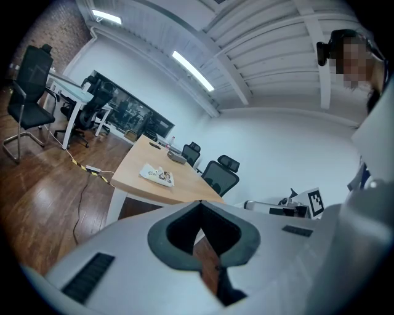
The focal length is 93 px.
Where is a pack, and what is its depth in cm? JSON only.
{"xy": [157, 175], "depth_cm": 40.3}
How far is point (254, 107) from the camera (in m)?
1.881
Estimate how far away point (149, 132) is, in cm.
284.7
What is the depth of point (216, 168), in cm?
137.7
